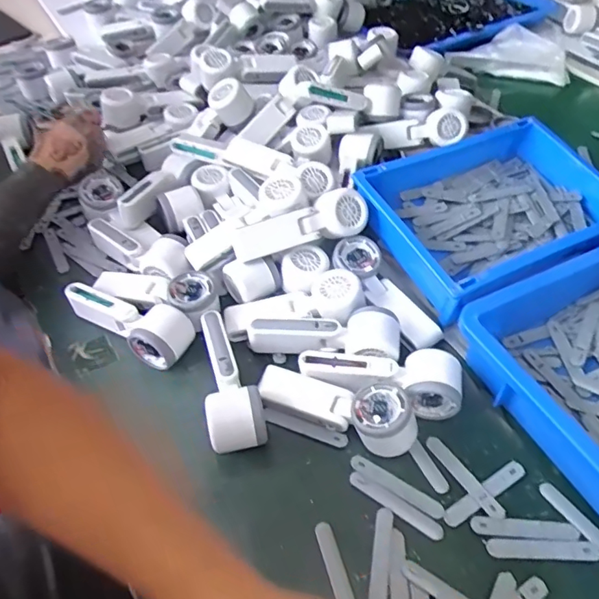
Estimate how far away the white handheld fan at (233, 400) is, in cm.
56.4
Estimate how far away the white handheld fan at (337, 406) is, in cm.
53.6
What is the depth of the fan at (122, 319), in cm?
61.3
